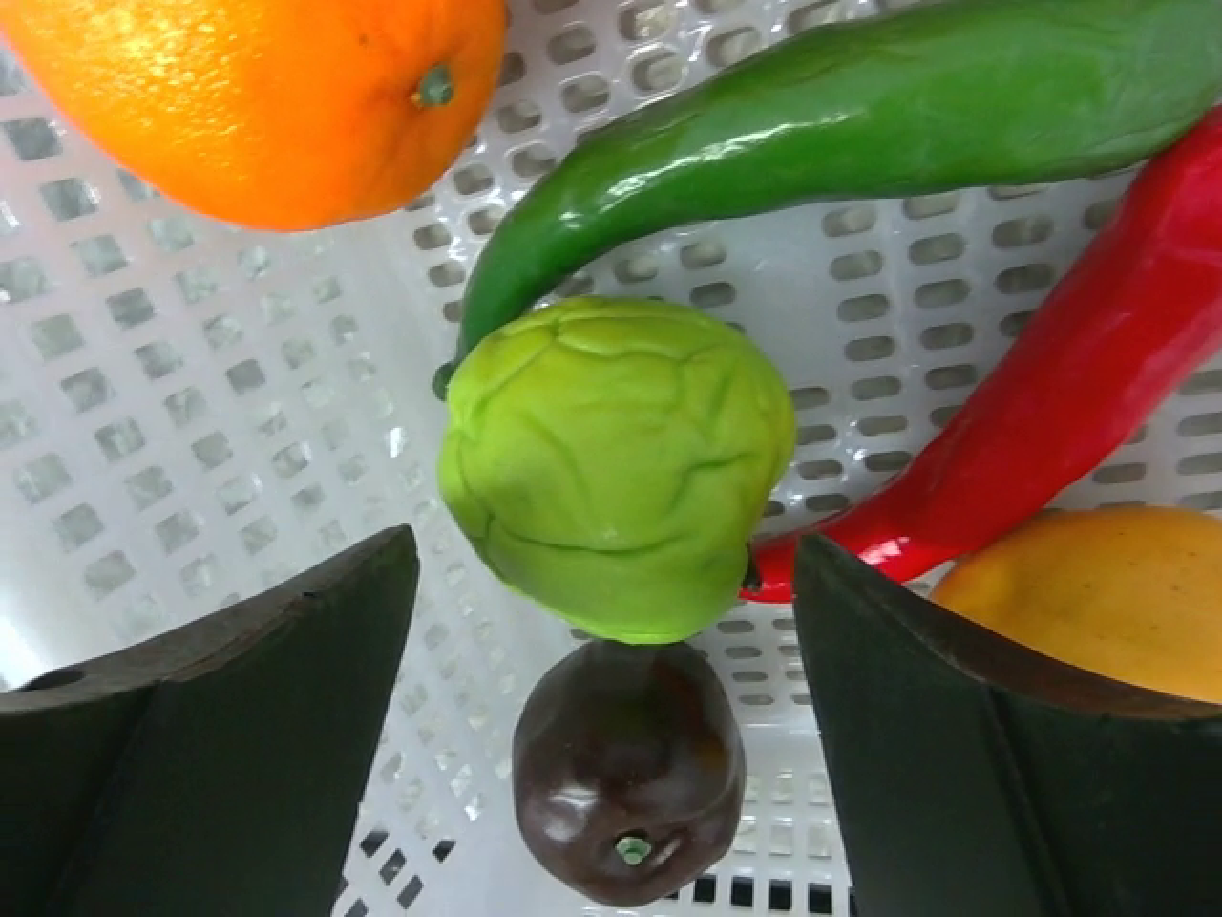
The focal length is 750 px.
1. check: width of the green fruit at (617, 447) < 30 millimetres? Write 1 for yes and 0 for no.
0
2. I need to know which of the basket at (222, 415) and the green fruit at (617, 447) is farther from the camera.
the basket
